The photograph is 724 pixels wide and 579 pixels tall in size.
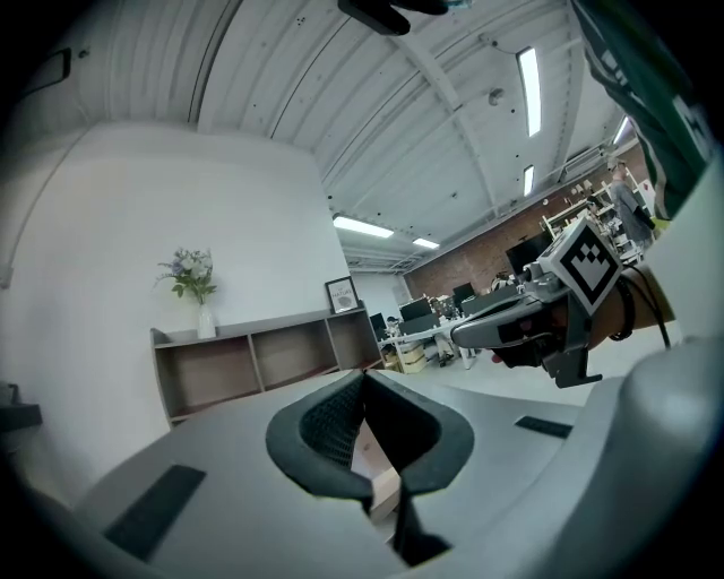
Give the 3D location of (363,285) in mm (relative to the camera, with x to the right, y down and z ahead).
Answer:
(-1, -74, 4641)

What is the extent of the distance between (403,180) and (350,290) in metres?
2.31

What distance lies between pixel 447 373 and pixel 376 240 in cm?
313.6

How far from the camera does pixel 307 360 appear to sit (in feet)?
2.48

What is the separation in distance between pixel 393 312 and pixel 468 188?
3.70 m

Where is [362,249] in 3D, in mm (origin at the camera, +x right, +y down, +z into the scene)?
(-28, -944, 4064)

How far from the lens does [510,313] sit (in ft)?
0.46

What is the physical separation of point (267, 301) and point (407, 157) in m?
2.42

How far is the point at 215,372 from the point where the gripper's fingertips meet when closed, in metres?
0.73

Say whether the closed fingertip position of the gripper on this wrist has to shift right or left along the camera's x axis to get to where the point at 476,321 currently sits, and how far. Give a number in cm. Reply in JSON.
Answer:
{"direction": "right", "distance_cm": 12.1}

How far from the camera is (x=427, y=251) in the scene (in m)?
5.29

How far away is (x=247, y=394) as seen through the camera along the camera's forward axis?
522 millimetres

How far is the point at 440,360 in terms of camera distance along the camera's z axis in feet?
10.23

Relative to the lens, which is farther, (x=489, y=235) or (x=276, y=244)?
(x=489, y=235)

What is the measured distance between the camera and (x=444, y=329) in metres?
2.73

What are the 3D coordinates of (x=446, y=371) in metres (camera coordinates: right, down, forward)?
(1.448, 1.465, 2.653)

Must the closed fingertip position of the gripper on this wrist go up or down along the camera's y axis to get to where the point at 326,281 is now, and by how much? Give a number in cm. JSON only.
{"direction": "up", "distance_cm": 9.7}

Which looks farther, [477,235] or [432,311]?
[477,235]

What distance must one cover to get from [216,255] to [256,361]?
0.53m

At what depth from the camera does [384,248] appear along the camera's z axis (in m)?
4.45

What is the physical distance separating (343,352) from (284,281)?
19.51 inches

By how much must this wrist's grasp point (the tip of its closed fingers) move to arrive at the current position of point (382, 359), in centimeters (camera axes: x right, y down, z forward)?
(9.8, 33.9, 78.8)

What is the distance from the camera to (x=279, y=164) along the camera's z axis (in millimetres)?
1135

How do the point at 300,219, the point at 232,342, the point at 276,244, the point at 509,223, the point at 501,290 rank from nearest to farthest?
the point at 232,342 < the point at 276,244 < the point at 300,219 < the point at 501,290 < the point at 509,223

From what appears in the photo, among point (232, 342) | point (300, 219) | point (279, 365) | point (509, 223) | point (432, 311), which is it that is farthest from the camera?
point (509, 223)

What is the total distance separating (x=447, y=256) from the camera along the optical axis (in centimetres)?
524.4

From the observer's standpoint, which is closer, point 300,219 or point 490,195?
point 300,219
